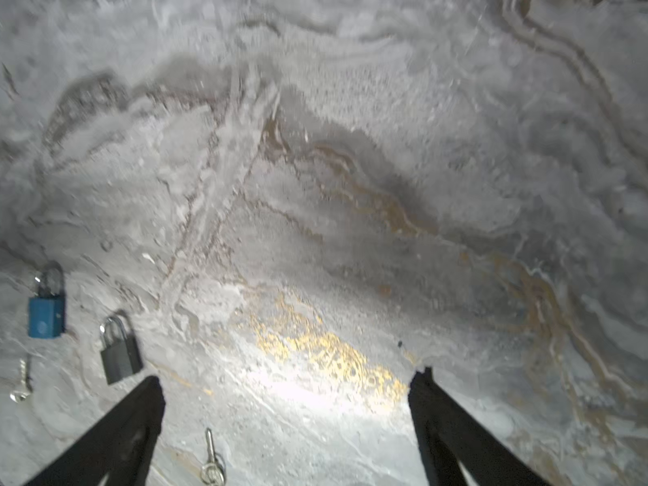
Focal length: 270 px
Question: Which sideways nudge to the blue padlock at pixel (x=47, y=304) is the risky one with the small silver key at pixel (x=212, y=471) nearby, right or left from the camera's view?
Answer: Right.

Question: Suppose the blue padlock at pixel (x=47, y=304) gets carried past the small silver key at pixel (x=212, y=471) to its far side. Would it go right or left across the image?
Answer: Right.

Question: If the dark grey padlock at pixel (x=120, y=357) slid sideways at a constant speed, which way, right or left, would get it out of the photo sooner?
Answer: Left.

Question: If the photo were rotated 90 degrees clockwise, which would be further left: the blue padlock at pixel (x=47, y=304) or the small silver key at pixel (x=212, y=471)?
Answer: The small silver key.

